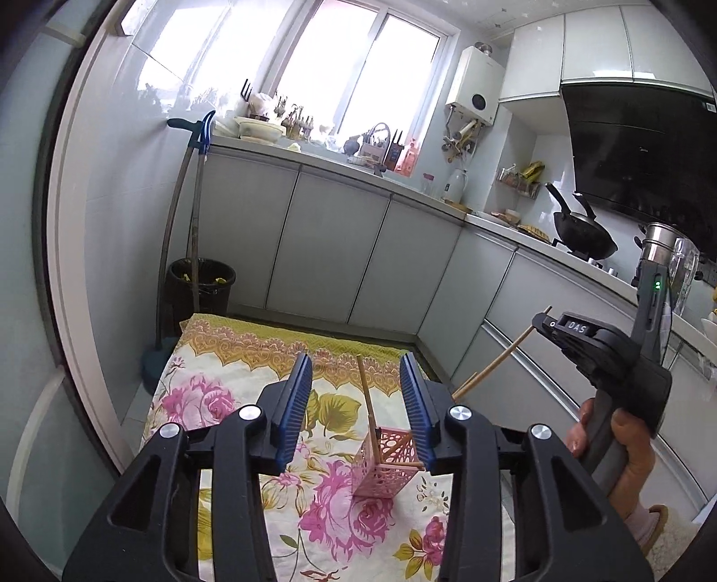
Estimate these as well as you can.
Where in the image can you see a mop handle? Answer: (194, 215)
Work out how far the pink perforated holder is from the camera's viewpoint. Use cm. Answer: 30.2
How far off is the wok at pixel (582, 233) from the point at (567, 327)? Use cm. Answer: 97.2
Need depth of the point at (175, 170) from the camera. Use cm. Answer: 66.0
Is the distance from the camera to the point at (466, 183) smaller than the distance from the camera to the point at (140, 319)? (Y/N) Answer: N
